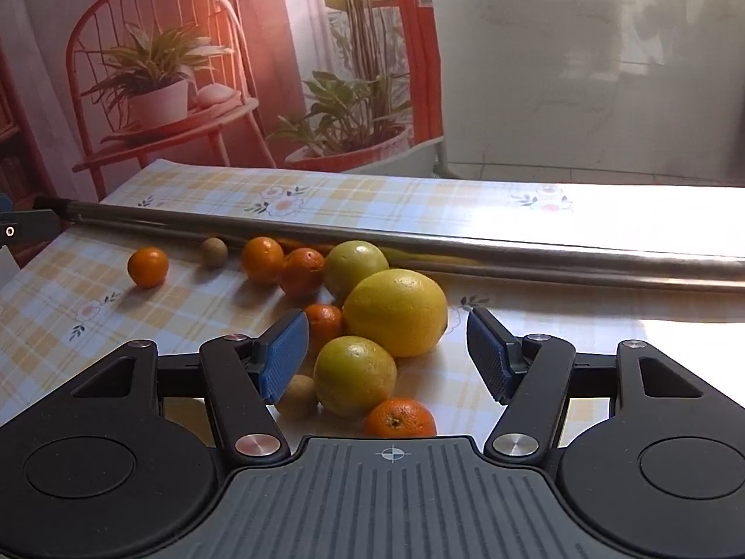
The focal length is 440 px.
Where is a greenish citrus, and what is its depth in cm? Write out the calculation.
Pixel: (354, 376)
Endpoints: (315, 363), (394, 394)
Apparent size = sqrt((394 - 315)**2 + (394 - 363)**2) = 85 px
True size ~ 4.6 cm
Depth = focal length * true size / apparent size = 440 * 4.6 / 85 = 23.8 cm
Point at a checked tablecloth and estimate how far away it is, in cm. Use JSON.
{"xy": [613, 332], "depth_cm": 25.8}
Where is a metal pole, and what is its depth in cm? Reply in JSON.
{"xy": [467, 253], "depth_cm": 31.7}
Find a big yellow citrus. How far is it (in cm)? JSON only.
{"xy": [396, 312], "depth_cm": 24.9}
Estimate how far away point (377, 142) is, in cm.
115.1
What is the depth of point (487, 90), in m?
1.323
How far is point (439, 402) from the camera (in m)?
0.241
